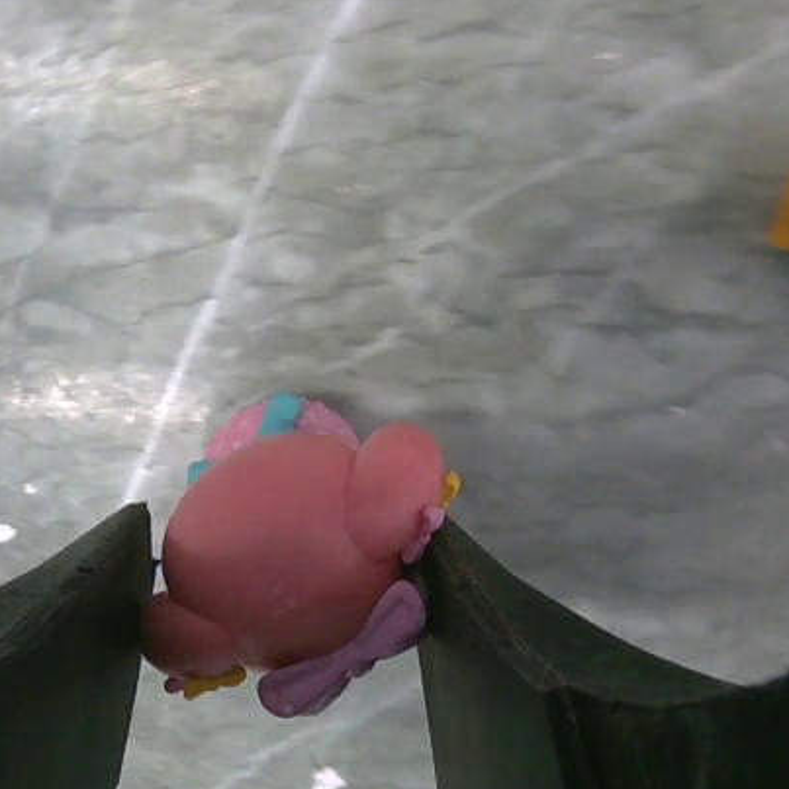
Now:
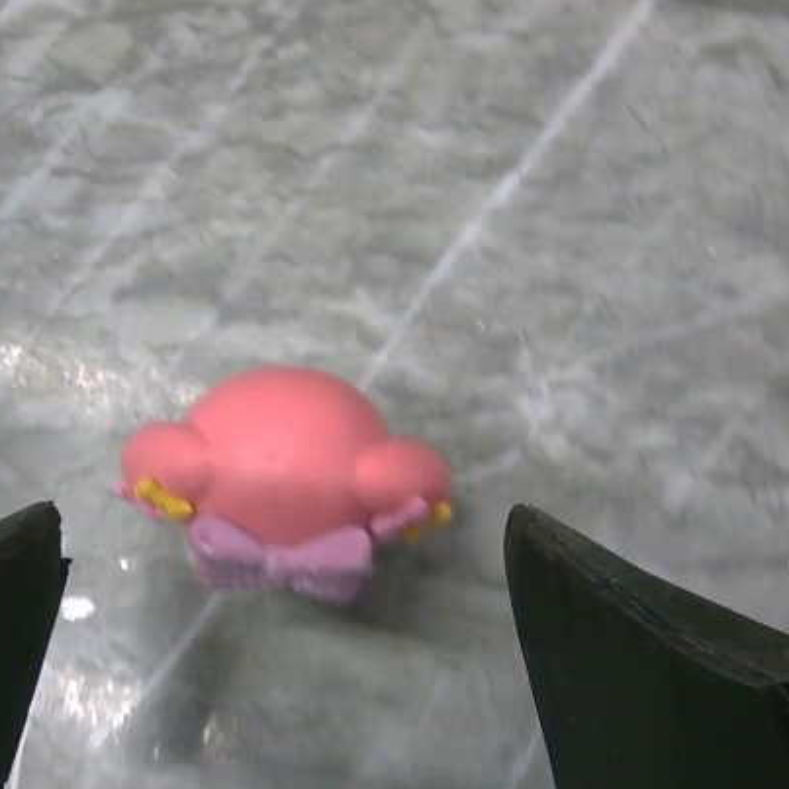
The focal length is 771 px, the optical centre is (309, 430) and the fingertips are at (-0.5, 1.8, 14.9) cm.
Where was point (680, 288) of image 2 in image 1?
[564, 114]
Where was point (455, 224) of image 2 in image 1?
[296, 63]
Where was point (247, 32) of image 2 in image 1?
out of view
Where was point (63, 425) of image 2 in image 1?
out of view
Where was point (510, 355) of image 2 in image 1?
[377, 221]
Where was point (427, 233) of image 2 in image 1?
[266, 80]
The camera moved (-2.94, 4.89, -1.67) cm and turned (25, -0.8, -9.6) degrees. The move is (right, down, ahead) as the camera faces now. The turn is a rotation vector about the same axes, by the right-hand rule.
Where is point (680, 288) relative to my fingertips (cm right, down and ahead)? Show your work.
Match in image 1: (564, 114)
Lens distortion: small
Without the rotation = (564, 114) rotated by (-25, 0.8, 9.6) degrees = (578, 509)
Disparity in y = 509 − 288 = 221 px
Pixels from centre = 509 − 430 = 79 px
Depth = (focal length × move down − pixels from centre × move ahead) ÷ disparity = (771 × 4.89 − 79 × (-1.67)) ÷ 221 = (3770.19 − (-131.93)) ÷ 221 = 3902.12 ÷ 221 = 17.7 cm
Right of the camera = (x − centre x) × depth ÷ focal length = (680 − 309) × 17.7 ÷ 771 = 8.5 cm
Down from the camera = (y − centre y) × depth ÷ focal length = (288 − 430) × 17.7 ÷ 771 = -3.3 cm
Offset = (right, down, depth) − fingertips = (8.5, -3.3, 17.7) − (-0.5, 1.8, 14.9) = (9.0, -5.1, 2.8) cm
Is that point where the fingertips would close? no
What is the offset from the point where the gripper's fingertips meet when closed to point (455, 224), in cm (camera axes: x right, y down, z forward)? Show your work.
Match in image 1: (296, 63)
Lens distortion: small
Without the rotation = (296, 63) rotated by (-25, 0.8, 9.6) degrees = (336, 426)
Disparity in y = 426 − 224 = 202 px
Pixels from centre = 426 − 430 = -4 px
Depth = (focal length × move down − pixels from centre × move ahead) ÷ disparity = (771 × 4.89 − (-4) × (-1.67)) ÷ 202 = (3770.19 − 6.68) ÷ 202 = 3763.51 ÷ 202 = 18.6 cm
Right of the camera = (x − centre x) × depth ÷ focal length = (455 − 309) × 18.6 ÷ 771 = 3.5 cm
Down from the camera = (y − centre y) × depth ÷ focal length = (224 − 430) × 18.6 ÷ 771 = -5.0 cm
Offset = (right, down, depth) − fingertips = (3.5, -5.0, 18.6) − (-0.5, 1.8, 14.9) = (4.0, -6.8, 3.7) cm
Is that point where the fingertips would close? no
